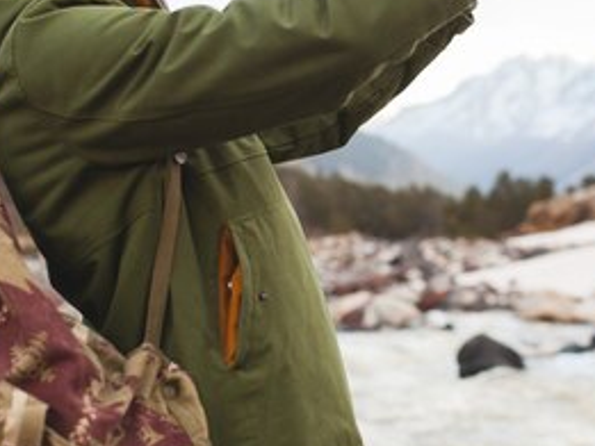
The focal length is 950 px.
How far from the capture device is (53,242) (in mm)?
1488

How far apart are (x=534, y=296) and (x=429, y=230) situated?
31106mm

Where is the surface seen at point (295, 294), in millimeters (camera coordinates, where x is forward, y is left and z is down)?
(1523, 3, 114)

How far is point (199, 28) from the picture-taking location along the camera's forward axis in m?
1.28

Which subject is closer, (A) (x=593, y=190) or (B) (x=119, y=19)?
(B) (x=119, y=19)

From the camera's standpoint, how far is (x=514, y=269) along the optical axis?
807 inches

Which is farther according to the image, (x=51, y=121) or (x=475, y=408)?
(x=475, y=408)

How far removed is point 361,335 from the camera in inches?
530

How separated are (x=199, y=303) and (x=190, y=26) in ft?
1.38

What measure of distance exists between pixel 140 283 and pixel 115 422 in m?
0.24

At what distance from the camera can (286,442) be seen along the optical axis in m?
1.47

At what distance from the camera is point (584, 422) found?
7757 mm

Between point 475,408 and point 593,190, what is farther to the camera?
point 593,190

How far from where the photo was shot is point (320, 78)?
1280 mm

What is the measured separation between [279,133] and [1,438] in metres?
0.84

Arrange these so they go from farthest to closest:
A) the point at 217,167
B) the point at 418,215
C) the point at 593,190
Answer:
the point at 418,215
the point at 593,190
the point at 217,167

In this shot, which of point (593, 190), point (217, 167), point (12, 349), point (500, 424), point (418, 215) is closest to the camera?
point (12, 349)

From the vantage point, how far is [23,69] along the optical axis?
1.34 meters

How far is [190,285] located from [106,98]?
1.03 ft

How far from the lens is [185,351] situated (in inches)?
56.3

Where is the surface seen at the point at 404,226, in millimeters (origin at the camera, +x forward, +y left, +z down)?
(46398, -5289, 155)

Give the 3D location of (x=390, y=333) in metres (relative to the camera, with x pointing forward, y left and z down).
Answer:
(13.48, -1.34, 1.57)

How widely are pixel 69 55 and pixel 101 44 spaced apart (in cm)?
5
